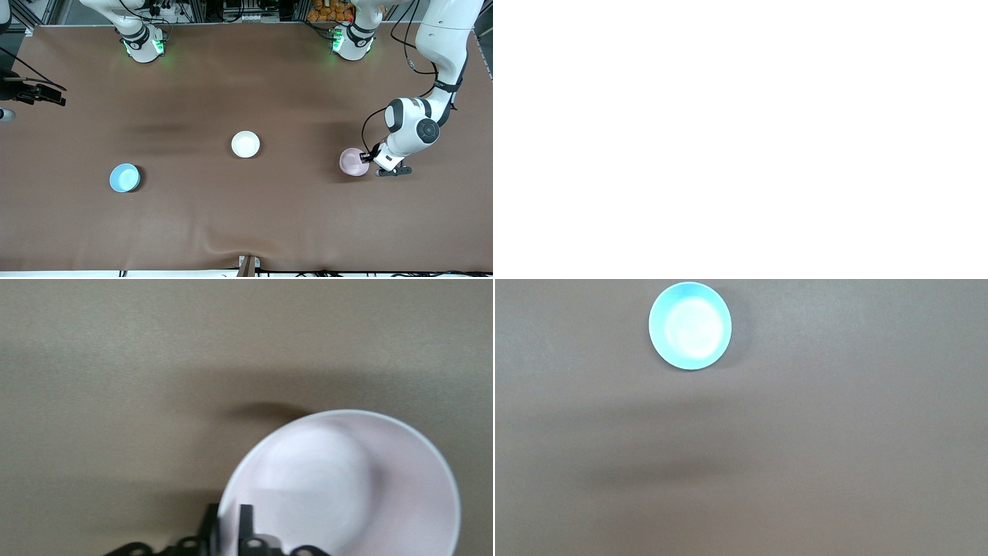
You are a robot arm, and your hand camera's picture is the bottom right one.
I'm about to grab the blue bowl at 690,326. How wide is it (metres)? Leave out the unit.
0.125
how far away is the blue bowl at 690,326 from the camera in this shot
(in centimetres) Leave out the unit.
51.8
